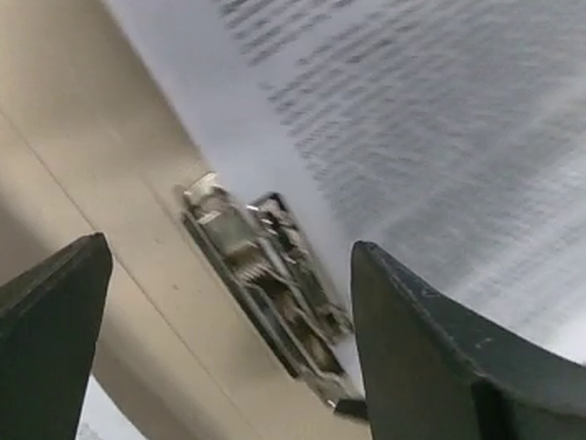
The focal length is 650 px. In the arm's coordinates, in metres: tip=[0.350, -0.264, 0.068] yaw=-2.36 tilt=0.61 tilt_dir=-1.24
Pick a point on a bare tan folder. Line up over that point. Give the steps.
Bare tan folder: at (40, 89)
Spot straight below the gripper: (183, 179)
Gap right in the picture ≈ -0.039 m
Gap up in the picture ≈ 0.029 m
Picture right, in the arm's axes = (cos(yaw), sin(yaw)) = (cos(-2.36), sin(-2.36)) = (-0.710, -0.704)
Picture up, in the arm's axes = (-sin(yaw), cos(yaw)) = (0.704, -0.710)
Move = gap right × picture right + gap up × picture up = -0.039 × (-0.710, -0.704) + 0.029 × (0.704, -0.710) = (0.048, 0.007) m
New position = tip + move = (0.350, -0.264) + (0.048, 0.007) = (0.398, -0.257) m
Distance to move = √(0.048² + 0.007²) = 0.049 m
Lined up to begin with (within 0.02 m)? 0.049 ≥ 0.02, so no
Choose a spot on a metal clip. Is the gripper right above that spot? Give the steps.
Metal clip: at (267, 279)
Spot straight below the gripper: (183, 179)
Gap right in the picture ≈ 0.028 m
Gap up in the picture ≈ -0.039 m
Picture right, in the arm's axes = (cos(yaw), sin(yaw)) = (cos(-2.36), sin(-2.36)) = (-0.710, -0.704)
Picture up, in the arm's axes = (-sin(yaw), cos(yaw)) = (0.704, -0.710)
Move = gap right × picture right + gap up × picture up = 0.028 × (-0.710, -0.704) + (-0.039) × (0.704, -0.710) = (-0.047, 0.008) m
New position = tip + move = (0.350, -0.264) + (-0.047, 0.008) = (0.303, -0.256) m
Distance to move = √((-0.047)² + 0.008²) = 0.048 m
Lined up (within 0.02 m)? 0.048 ≥ 0.02, so no
